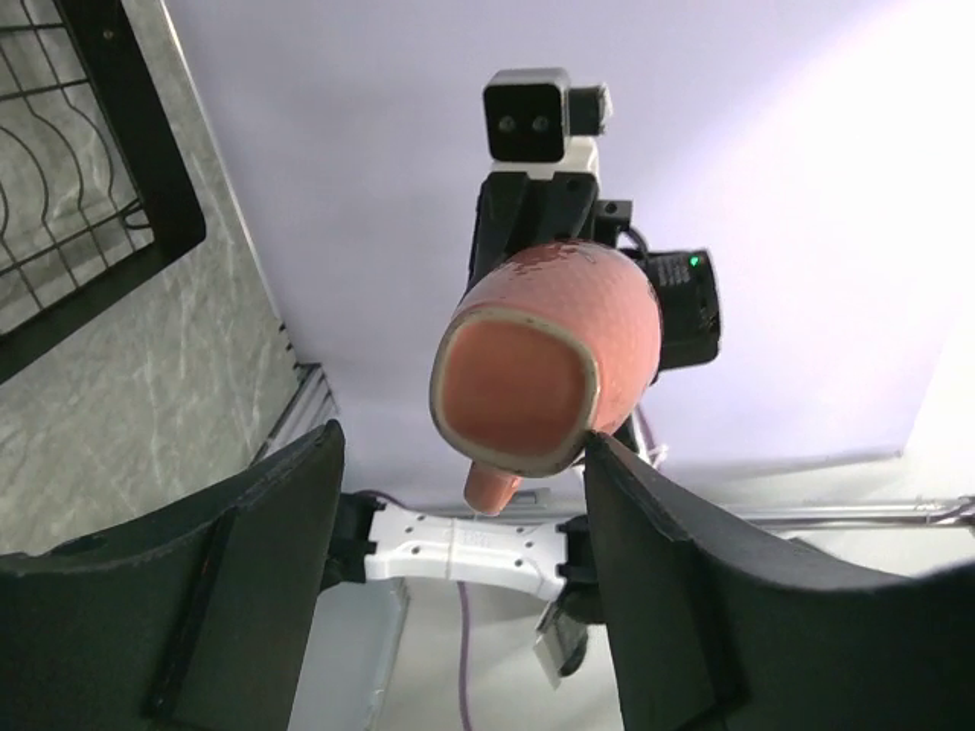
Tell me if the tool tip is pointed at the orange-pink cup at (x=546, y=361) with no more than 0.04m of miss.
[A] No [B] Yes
B
